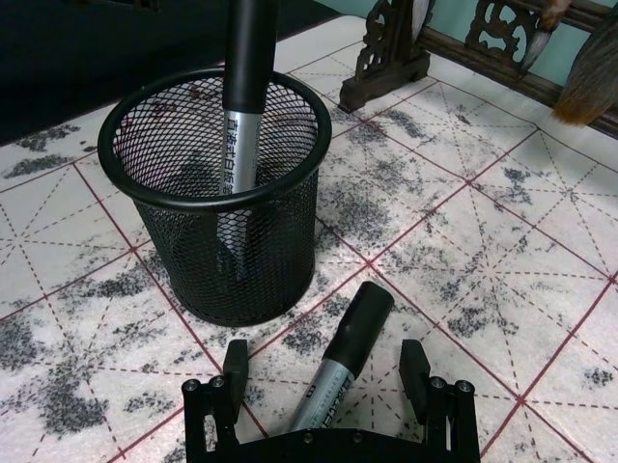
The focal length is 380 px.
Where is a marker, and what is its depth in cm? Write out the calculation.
Pixel: (359, 328)
Edge pixels: (325, 354), (360, 372)
Span in pixels = √((360 - 325)² + (372 - 354)²) = 39 px
True span ≈ 1.8 cm
Distance = focal length · true span / span in pixels = 380 · 1.8 / 39 = 17.5 cm
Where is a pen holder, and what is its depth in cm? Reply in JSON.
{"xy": [159, 139], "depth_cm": 18.4}
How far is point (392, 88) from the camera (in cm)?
32.9
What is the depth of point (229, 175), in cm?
17.2
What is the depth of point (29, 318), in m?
0.20
